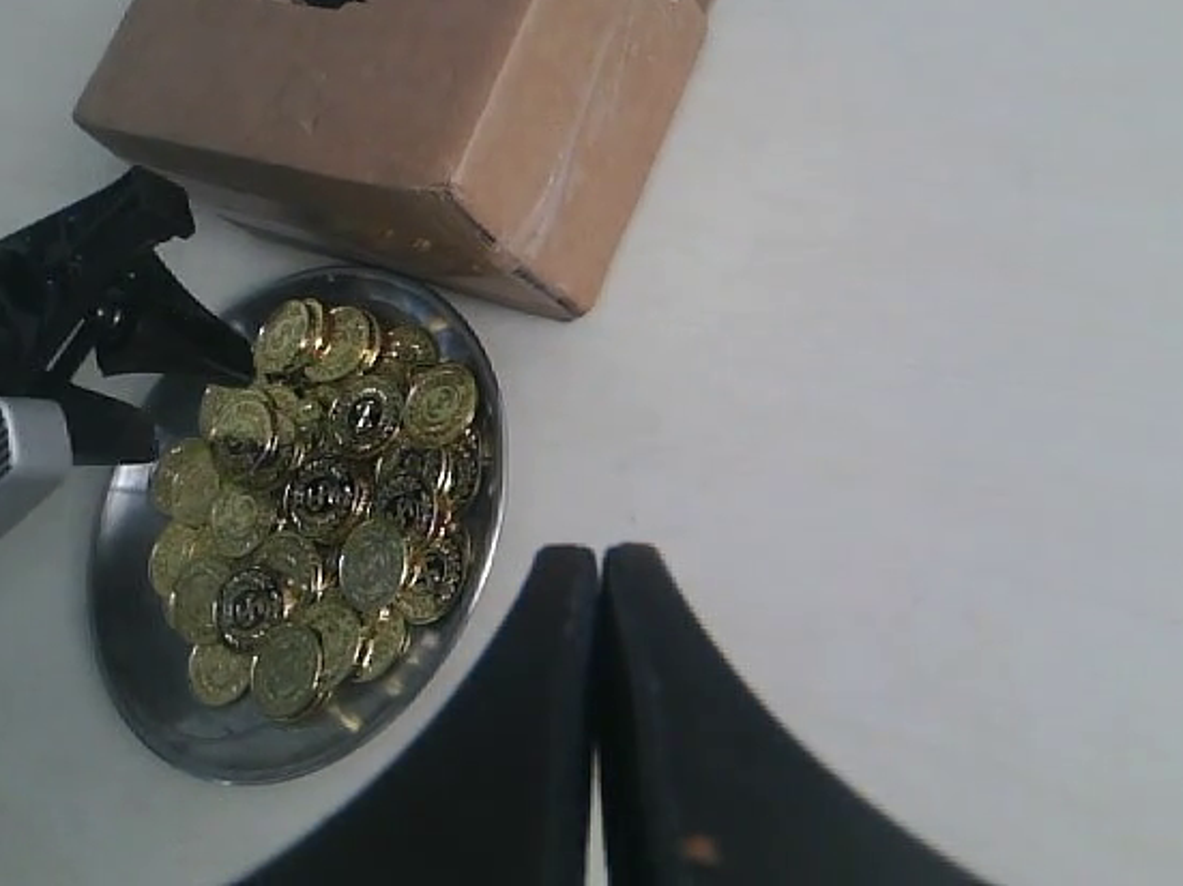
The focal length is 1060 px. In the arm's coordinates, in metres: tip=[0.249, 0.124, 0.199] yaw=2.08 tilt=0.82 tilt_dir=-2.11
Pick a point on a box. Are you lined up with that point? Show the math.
Box: pixel (421, 61)
Spot straight below the gripper: (943, 671)
Gap right in the picture ≈ -0.132 m
Gap up in the picture ≈ 0.187 m
Picture right, in the arm's axes = (cos(yaw), sin(yaw)) = (cos(2.08), sin(2.08)) = (-0.487, 0.873)
Picture up, in the arm's axes = (-sin(yaw), cos(yaw)) = (-0.873, -0.487)
Move = gap right · picture right + gap up · picture up = -0.132 · (-0.487, 0.873) + 0.187 · (-0.873, -0.487) = (-0.099, -0.206) m
Goal = tip + move = (0.249, 0.124) + (-0.099, -0.206) = (0.150, -0.082) m
Distance to move = √((-0.099)² + (-0.206)²) = 0.229 m
Lined up (within 0.02 m)? 0.229 ≥ 0.02, so no
